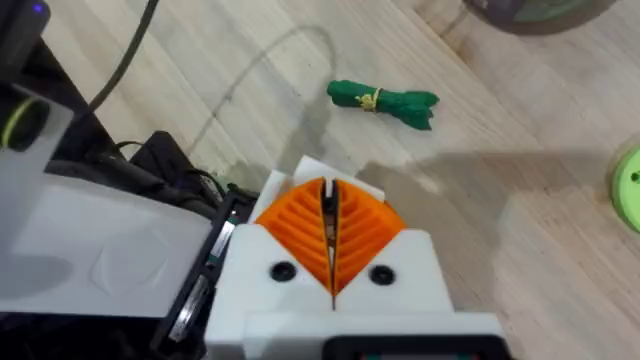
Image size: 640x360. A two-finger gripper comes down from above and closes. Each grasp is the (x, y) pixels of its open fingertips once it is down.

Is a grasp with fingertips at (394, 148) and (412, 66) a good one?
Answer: Yes

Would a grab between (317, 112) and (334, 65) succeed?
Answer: No

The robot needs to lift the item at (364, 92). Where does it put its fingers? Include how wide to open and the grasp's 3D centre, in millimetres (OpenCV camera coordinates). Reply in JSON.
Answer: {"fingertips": [[376, 124], [388, 80]], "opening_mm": 44, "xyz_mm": [56, -70, 354]}

